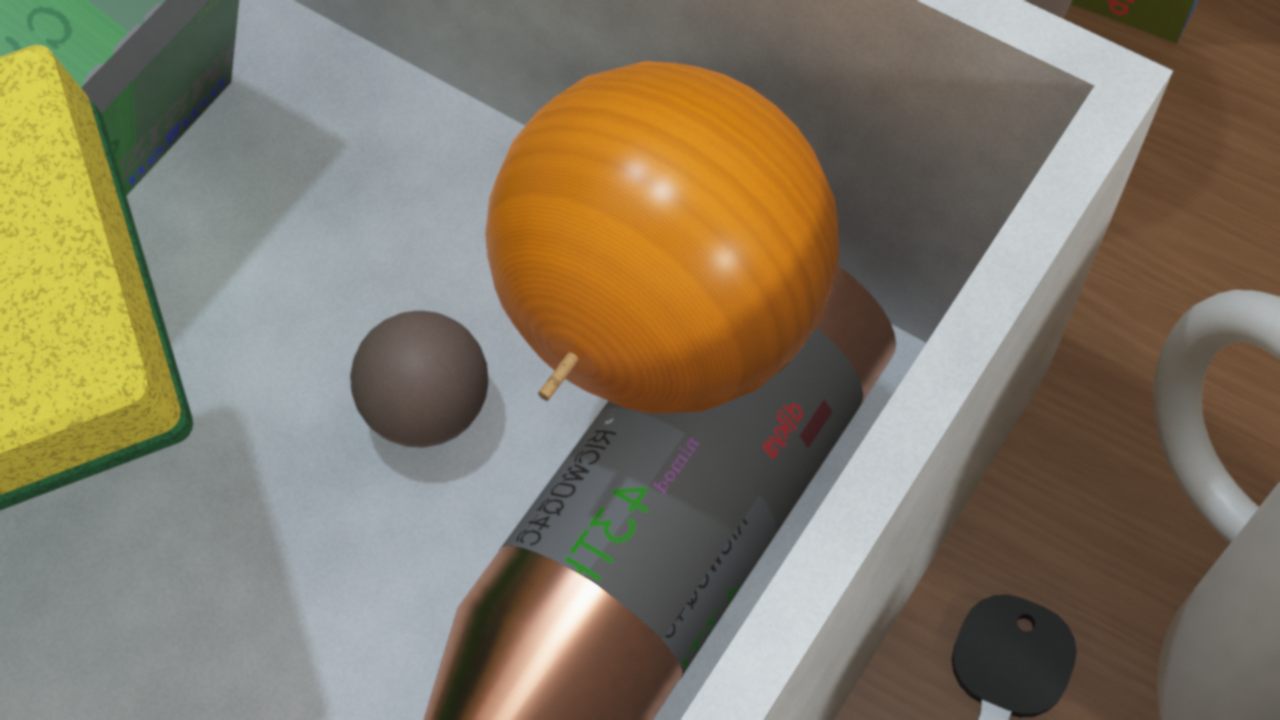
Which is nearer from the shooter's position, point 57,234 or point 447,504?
point 57,234

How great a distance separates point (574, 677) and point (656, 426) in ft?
0.180

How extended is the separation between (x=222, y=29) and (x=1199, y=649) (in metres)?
0.264

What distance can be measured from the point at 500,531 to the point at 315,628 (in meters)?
0.047

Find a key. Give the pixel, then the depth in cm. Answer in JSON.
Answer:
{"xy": [1013, 657], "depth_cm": 37.2}

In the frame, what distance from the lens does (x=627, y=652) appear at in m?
0.333

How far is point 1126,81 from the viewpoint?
300 mm

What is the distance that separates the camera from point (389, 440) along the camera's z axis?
38.7 cm

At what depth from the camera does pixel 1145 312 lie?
414mm

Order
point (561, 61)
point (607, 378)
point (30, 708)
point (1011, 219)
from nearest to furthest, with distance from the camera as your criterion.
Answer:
point (1011, 219)
point (607, 378)
point (30, 708)
point (561, 61)

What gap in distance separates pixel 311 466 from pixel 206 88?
10.6 cm

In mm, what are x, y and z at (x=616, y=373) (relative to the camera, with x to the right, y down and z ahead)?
(-4, 3, 315)

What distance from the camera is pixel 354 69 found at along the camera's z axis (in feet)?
1.480

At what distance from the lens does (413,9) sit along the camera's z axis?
1.398 ft

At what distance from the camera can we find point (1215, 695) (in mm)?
333

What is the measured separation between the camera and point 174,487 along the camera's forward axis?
397mm

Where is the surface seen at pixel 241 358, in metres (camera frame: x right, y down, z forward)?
(-0.097, 0.000, 0.412)

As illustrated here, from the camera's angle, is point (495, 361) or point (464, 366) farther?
point (495, 361)
